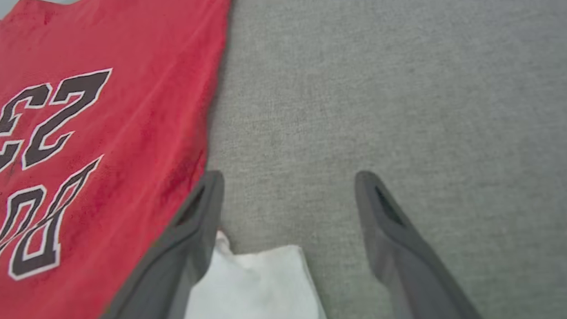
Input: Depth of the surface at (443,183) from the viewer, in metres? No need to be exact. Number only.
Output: 0.14
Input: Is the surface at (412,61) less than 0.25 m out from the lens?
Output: yes
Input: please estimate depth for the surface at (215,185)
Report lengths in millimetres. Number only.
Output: 108
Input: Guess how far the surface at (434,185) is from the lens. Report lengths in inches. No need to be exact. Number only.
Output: 6
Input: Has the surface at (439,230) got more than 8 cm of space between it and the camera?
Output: yes
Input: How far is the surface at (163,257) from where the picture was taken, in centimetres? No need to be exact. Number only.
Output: 8
